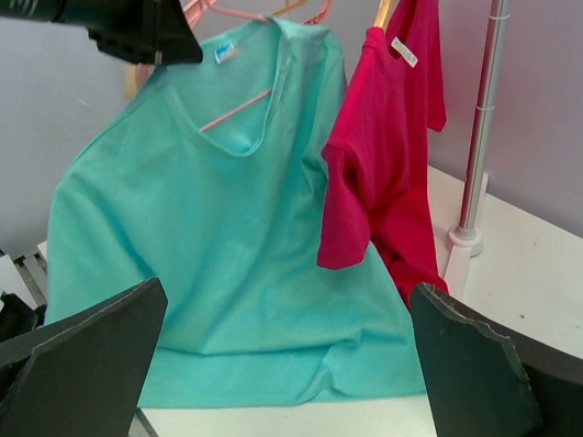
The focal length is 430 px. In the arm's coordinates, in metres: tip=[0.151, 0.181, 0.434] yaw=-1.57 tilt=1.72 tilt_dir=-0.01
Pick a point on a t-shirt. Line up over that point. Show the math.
T-shirt: pixel (212, 212)
Going straight down, the gripper lands: below the image
Offset right in the image ≈ -0.117 m
Offset up in the image ≈ 0.295 m
Image right, in the arm's axes = (cos(yaw), sin(yaw)) = (cos(-1.57), sin(-1.57)) = (0.001, -1.000)
Image up, in the arm's axes = (-sin(yaw), cos(yaw)) = (1.000, 0.001)
Move = offset right × image right + offset up × image up = -0.117 × (0.001, -1.000) + 0.295 × (1.000, 0.001) = (0.295, 0.117) m
Goal = tip + move = (0.151, 0.181) + (0.295, 0.117) = (0.446, 0.298) m
Distance to move = √(0.295² + 0.117²) = 0.317 m
Lined up before the move (within 0.02 m)? 0.317 ≥ 0.02, so no
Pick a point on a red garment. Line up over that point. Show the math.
Red garment: pixel (376, 152)
Going straight down, the gripper lands: below the image
Offset right in the image ≈ 0.081 m
Offset up in the image ≈ 0.375 m
Image right, in the arm's axes = (cos(yaw), sin(yaw)) = (cos(-1.57), sin(-1.57)) = (0.001, -1.000)
Image up, in the arm's axes = (-sin(yaw), cos(yaw)) = (1.000, 0.001)
Move = offset right × image right + offset up × image up = 0.081 × (0.001, -1.000) + 0.375 × (1.000, 0.001) = (0.375, -0.081) m
Goal = tip + move = (0.151, 0.181) + (0.375, -0.081) = (0.526, 0.100) m
Distance to move = √(0.375² + (-0.081)²) = 0.384 m
Lined up before the move (within 0.02 m)? 0.384 ≥ 0.02, so no
